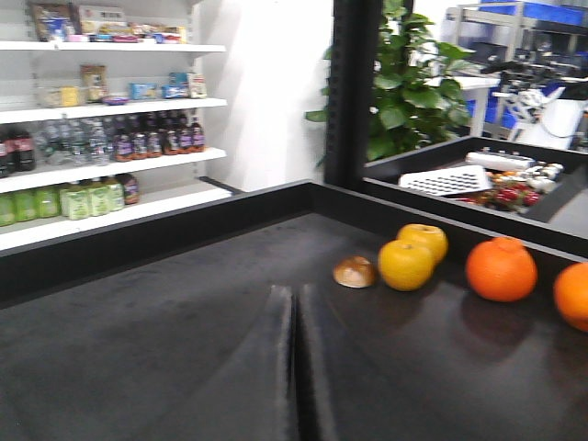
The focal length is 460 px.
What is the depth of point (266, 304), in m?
0.102
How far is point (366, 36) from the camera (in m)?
0.933
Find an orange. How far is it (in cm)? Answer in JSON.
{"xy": [501, 268], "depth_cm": 66.7}
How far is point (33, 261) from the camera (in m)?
0.666
